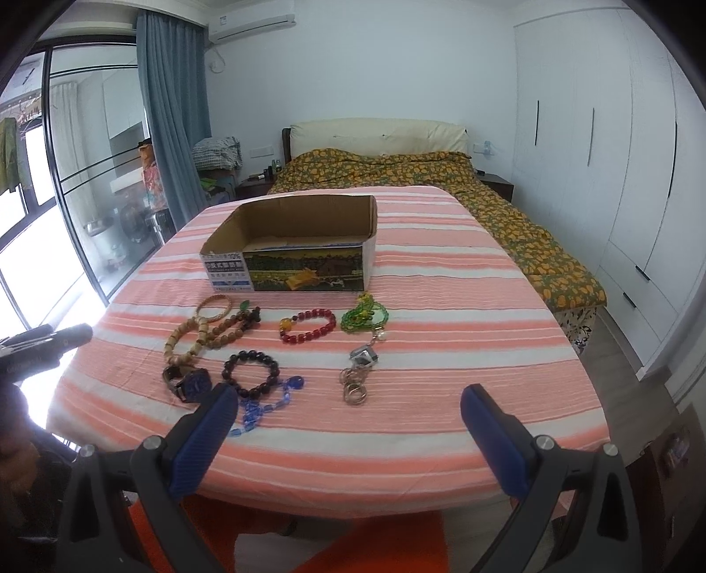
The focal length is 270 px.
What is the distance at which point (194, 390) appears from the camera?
271 mm

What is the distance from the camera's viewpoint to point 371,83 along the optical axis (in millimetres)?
1900

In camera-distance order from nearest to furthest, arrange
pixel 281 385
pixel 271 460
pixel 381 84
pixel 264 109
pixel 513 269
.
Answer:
1. pixel 271 460
2. pixel 281 385
3. pixel 513 269
4. pixel 381 84
5. pixel 264 109

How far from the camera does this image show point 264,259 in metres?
0.398

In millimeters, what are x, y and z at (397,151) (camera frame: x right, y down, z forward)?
(449, -1400, 2167)

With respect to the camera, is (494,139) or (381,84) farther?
(494,139)

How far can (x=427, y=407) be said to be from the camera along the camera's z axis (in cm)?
26.7

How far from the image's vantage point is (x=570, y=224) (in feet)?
5.170

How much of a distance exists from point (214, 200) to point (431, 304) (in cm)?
231.3

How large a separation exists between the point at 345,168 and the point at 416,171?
593mm

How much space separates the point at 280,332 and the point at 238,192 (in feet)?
8.364

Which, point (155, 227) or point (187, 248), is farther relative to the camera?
point (155, 227)

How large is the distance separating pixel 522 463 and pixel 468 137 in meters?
2.982

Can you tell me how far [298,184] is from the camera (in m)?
2.038

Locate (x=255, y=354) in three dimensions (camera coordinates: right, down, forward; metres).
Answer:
(-0.118, 0.063, 0.330)

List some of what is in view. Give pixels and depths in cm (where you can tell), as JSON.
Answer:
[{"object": "open cardboard box", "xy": [291, 251], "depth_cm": 38.4}, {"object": "blue chain", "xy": [252, 413]}, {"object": "red bead bracelet", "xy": [308, 325]}, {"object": "metal keyring", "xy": [354, 377]}, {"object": "black bead bracelet", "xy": [250, 372]}, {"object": "bed", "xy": [397, 172], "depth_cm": 204.5}]

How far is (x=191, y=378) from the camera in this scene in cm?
26.9

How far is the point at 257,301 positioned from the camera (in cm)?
42.6
